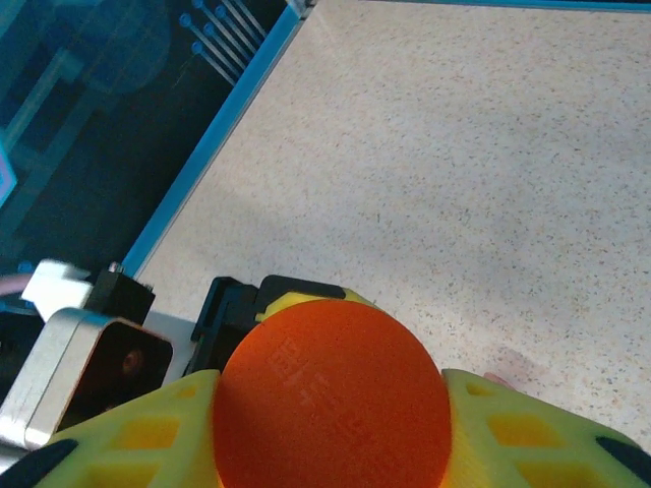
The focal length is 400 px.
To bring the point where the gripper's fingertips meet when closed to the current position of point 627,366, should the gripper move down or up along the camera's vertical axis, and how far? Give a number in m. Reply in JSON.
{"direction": "down", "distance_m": 0.062}

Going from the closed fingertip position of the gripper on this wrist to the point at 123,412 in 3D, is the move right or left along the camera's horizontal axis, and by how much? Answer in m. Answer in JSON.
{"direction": "left", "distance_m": 0.038}

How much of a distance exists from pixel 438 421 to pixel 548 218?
0.383 meters

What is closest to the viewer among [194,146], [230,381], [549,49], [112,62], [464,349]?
[230,381]

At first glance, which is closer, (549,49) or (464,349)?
(464,349)

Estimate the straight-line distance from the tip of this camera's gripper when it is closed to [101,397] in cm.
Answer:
8.1

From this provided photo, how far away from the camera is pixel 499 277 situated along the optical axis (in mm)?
393

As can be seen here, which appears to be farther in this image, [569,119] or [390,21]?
[390,21]

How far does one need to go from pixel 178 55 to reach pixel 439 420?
0.726m

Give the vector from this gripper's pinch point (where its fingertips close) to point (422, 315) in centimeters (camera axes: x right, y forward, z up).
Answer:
(9.9, 32.3, -3.6)

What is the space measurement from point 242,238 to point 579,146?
1.409 feet

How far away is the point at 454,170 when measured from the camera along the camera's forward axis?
45.7 centimetres

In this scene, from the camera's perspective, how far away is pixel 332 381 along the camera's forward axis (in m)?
0.082

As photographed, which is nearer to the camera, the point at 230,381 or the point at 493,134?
the point at 230,381

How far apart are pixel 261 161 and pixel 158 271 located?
24.8cm

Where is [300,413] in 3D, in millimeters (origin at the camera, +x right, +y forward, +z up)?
(-5, 80, -33)

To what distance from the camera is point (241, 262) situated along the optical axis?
56.6 centimetres

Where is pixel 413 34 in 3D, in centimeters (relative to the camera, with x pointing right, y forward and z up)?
(12.3, 56.2, 30.4)

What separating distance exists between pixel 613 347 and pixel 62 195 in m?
0.723

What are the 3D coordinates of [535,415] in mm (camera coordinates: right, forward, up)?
(36, 68, -29)

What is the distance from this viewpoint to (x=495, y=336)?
0.376 meters

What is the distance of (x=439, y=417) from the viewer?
69 mm

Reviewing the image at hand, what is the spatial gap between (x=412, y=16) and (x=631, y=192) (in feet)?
1.269

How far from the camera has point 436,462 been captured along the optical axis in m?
0.067

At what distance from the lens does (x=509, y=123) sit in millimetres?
444

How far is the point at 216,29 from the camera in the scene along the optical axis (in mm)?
677

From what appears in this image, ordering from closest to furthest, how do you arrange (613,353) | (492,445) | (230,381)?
1. (492,445)
2. (230,381)
3. (613,353)
